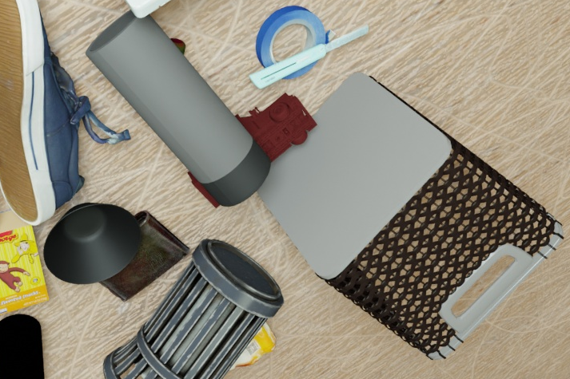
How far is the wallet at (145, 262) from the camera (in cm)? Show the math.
Edge pixels: (167, 228), (110, 291)
True span across the line of sight ≈ 11.5 cm
Span in pixels = √((167 - 110)² + (291 - 228)²) = 85 px
Focal length ≈ 730 px
Distance = focal length · true span / span in pixels = 730 · 11.5 / 85 = 98.8 cm
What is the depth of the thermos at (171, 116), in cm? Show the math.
Edge pixels: (108, 26), (255, 192)
True span across the line of sight ≈ 25.3 cm
Span in pixels = √((255 - 108)² + (192 - 26)²) = 222 px
Distance = focal length · true span / span in pixels = 730 · 25.3 / 222 = 83.2 cm
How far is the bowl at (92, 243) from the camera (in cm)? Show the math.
Edge pixels: (44, 243), (140, 243)
True span across the line of sight ≈ 12.2 cm
Span in pixels = 140 - 44 = 96 px
Distance = focal length · true span / span in pixels = 730 · 12.2 / 96 = 92.8 cm
